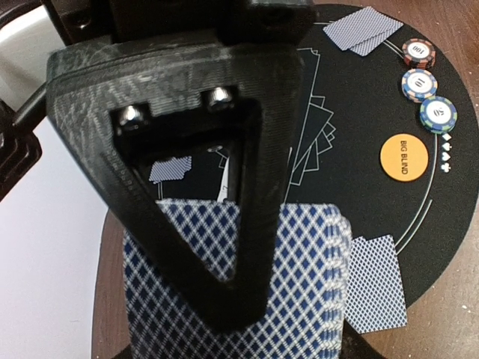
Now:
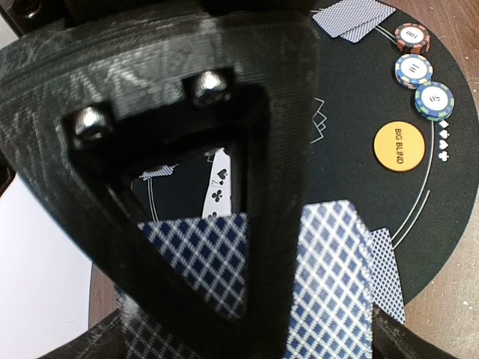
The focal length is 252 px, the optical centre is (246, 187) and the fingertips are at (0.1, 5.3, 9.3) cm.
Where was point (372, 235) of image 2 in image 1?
[377, 241]
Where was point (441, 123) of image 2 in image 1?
[444, 135]
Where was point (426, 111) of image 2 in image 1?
[430, 125]
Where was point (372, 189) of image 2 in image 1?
[378, 197]
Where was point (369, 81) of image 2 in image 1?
[376, 94]
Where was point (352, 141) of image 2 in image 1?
[360, 152]
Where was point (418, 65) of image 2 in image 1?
[424, 80]
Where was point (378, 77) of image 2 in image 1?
[385, 90]
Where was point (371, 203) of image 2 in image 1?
[376, 211]
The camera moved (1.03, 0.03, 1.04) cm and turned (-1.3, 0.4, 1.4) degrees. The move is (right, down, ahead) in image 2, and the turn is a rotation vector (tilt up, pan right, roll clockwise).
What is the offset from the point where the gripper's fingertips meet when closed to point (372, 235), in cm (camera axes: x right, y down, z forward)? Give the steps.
Same point in image 1: (377, 241)
Lens distortion: too large to triangulate
Estimated depth ≈ 19.7 cm
Right of the camera ≈ 10.9 cm
Down from the camera ≈ 4.2 cm
From the fingertips = (right, down, depth) − fingertips = (10.9, 4.2, 19.7) − (0.1, 5.3, 9.3) = (10.8, -1.1, 10.4) cm
Is that point where the fingertips would close? no
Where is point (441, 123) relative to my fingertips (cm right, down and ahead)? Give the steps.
Same point in image 1: (444, 135)
Lens distortion: too large to triangulate
Estimated depth ≈ 18.2 cm
Right of the camera ≈ 18.2 cm
Down from the camera ≈ -6.0 cm
From the fingertips = (right, down, depth) − fingertips = (18.2, -6.0, 18.2) − (0.1, 5.3, 9.3) = (18.1, -11.3, 8.9) cm
Is that point where the fingertips would close? no
